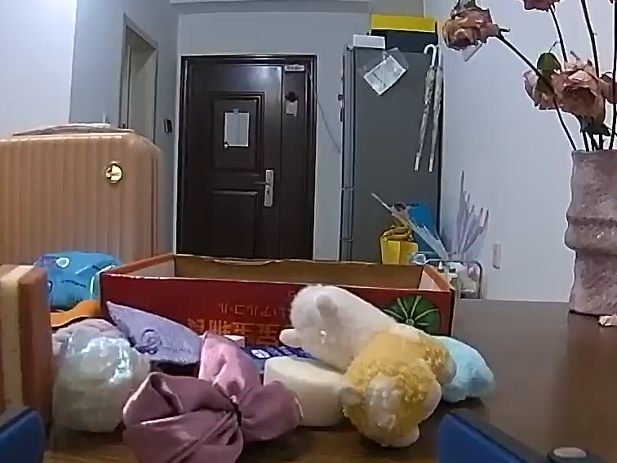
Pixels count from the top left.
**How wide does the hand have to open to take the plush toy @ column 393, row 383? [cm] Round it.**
Close to 6cm.

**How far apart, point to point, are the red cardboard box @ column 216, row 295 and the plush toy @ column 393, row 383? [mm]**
About 241mm.

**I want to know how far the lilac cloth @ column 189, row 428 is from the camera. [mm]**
It's about 283mm away.

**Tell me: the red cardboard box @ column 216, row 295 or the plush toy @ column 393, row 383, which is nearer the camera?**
I'd say the plush toy.

